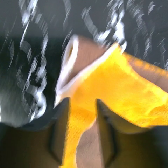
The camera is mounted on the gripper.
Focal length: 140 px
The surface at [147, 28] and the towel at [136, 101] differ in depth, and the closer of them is the towel at [136, 101].
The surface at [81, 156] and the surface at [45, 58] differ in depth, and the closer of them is the surface at [45, 58].
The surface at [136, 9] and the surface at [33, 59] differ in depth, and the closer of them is the surface at [33, 59].
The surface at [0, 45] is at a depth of 6 inches.
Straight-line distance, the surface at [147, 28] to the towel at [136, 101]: 5 inches.
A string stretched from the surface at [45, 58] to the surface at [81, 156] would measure 6 inches.
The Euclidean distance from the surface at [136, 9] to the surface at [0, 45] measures 9 inches.
